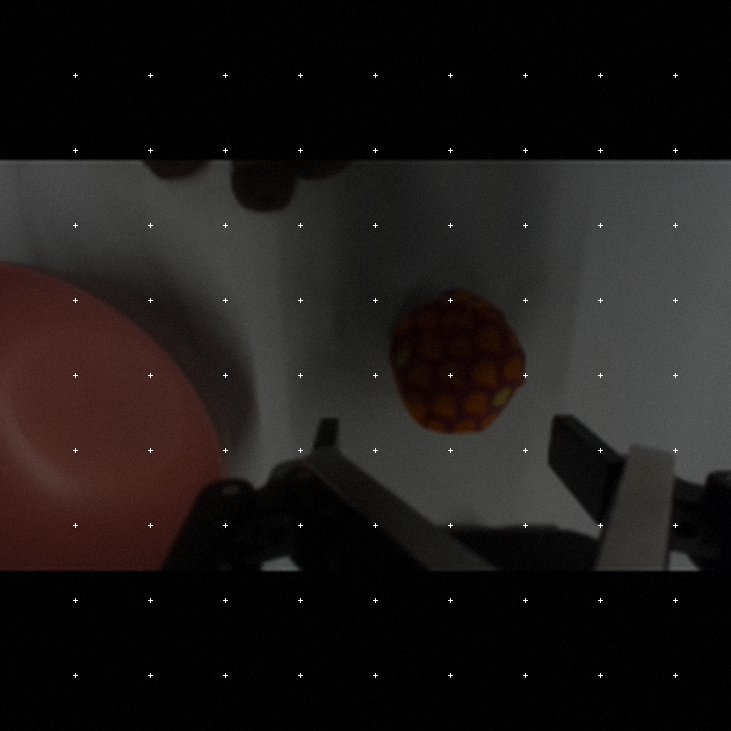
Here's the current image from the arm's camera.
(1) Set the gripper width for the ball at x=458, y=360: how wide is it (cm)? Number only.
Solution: 5.2
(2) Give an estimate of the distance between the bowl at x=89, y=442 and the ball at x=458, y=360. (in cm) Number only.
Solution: 20.7
